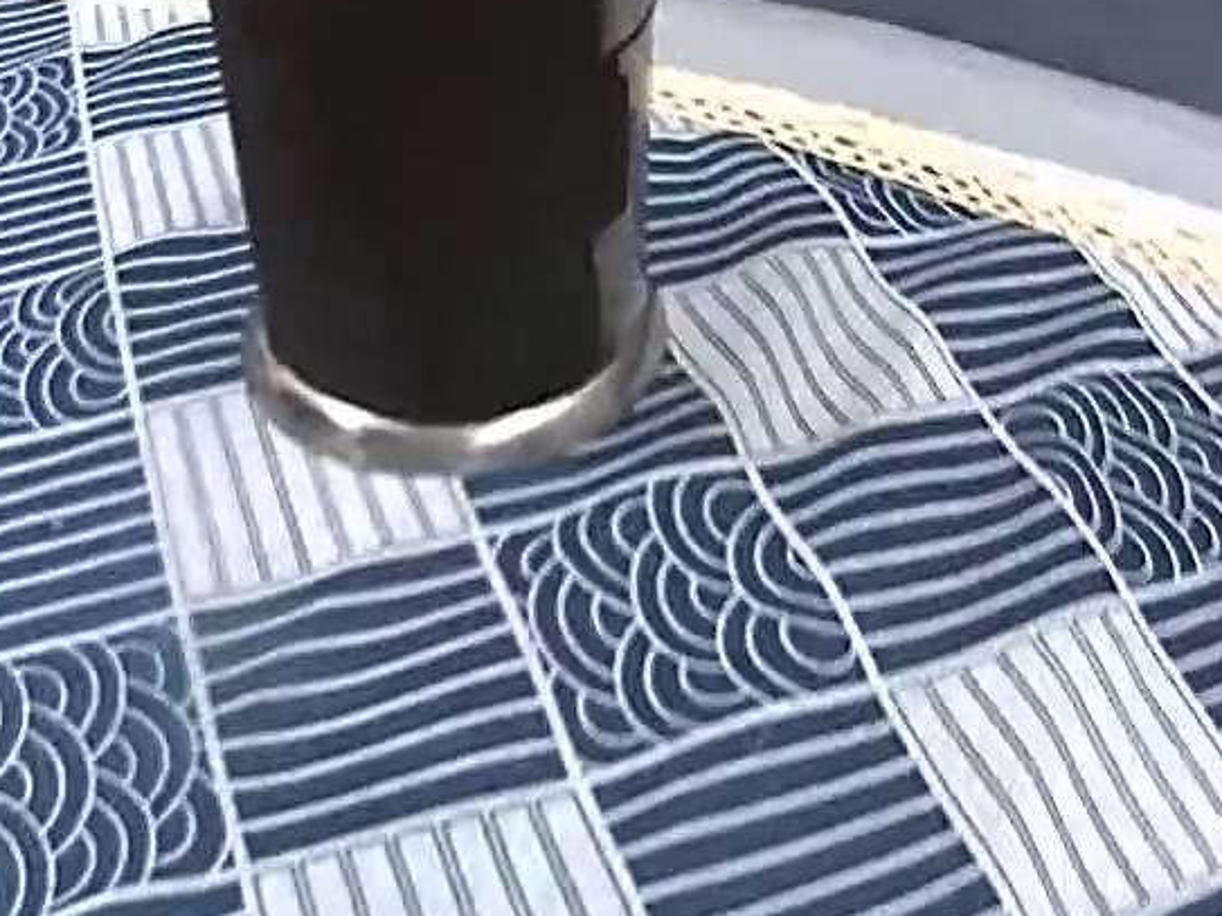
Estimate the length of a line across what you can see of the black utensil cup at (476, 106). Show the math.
True span: about 9.6 cm
Opposite edges: (228, 106), (642, 106)
Apparent span = 642 - 228 = 414 px
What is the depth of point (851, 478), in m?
0.343
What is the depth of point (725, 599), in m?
0.324
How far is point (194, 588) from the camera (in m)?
0.335
